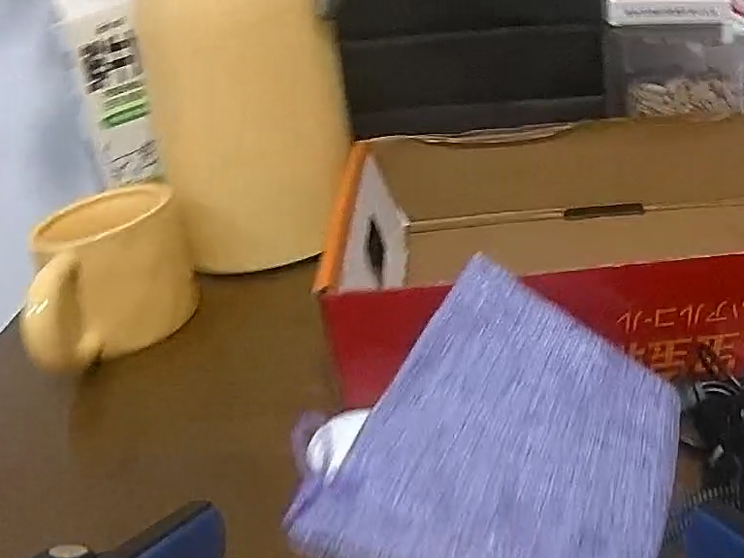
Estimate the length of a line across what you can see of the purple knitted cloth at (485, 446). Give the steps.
Physical size ≈ 9.4 cm
Edges: (380, 399), (663, 527)
Apparent size = √((663 - 380)² + (527 - 399)²) = 311 px
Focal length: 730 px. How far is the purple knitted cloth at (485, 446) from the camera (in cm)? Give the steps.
Depth = focal length · physical size / apparent size = 730 · 9.4 / 311 = 22.1 cm
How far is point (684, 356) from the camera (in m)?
0.298
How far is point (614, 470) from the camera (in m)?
0.222
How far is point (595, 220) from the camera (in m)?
0.491
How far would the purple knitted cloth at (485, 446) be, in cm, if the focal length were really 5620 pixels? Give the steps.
Depth = focal length · physical size / apparent size = 5620 · 9.4 / 311 = 169.9 cm
